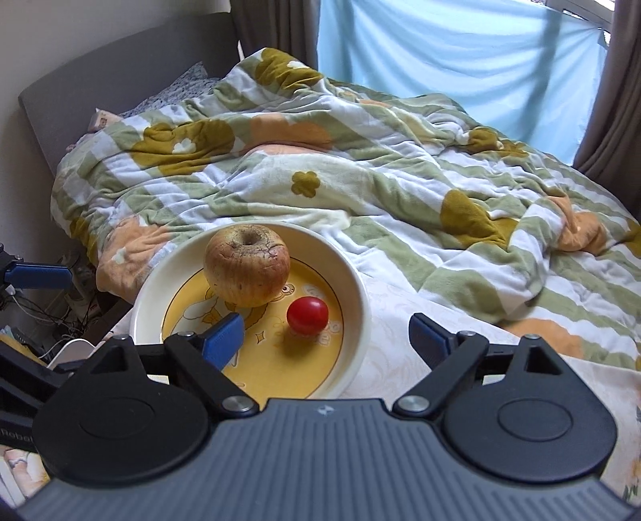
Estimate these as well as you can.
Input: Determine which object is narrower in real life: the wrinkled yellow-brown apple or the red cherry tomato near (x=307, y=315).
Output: the red cherry tomato
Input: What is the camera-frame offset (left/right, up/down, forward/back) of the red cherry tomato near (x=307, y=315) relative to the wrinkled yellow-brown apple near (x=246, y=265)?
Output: 1.7 in to the right, 1.5 in down and 0.5 in forward
